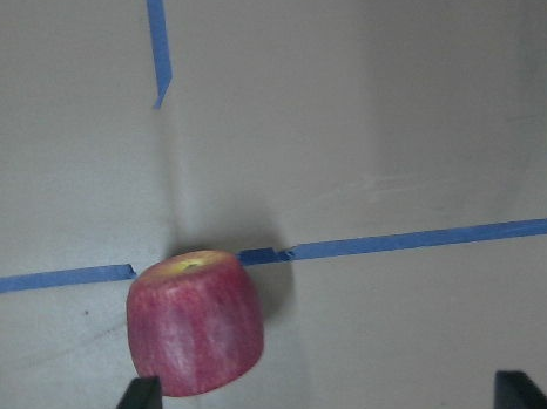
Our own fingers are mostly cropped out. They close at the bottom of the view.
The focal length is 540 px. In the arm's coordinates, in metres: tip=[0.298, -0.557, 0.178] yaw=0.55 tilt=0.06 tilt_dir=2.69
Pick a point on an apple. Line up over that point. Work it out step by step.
Apple: at (191, 306)
Spot straight below the gripper: (314, 270)
Error right in the image ≈ -0.065 m
Error up in the image ≈ -0.006 m
Image right, in the arm's axes = (cos(yaw), sin(yaw)) = (cos(0.55), sin(0.55)) = (0.853, 0.523)
Image up, in the arm's axes = (-sin(yaw), cos(yaw)) = (-0.523, 0.853)
Move = error right * image right + error up * image up = -0.065 * (0.853, 0.523) + (-0.006) * (-0.523, 0.853) = (-0.052, -0.039) m
Target = tip + move = (0.298, -0.557) + (-0.052, -0.039) = (0.246, -0.596) m
Distance to move = sqrt((-0.052)^2 + (-0.039)^2) = 0.065 m
Lined up before moving (within 0.02 m)? 0.065 >= 0.02, so no
